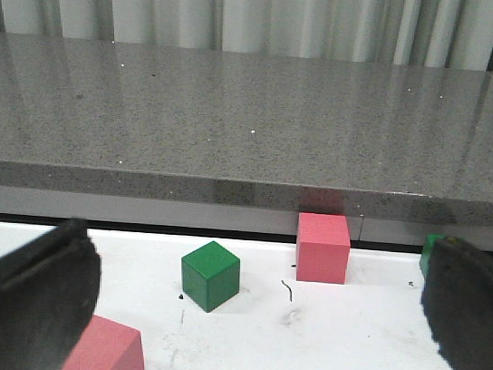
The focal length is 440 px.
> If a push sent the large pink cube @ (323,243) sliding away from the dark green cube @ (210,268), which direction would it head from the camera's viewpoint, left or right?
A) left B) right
B
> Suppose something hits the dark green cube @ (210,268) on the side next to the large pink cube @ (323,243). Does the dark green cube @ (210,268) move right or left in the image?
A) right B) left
B
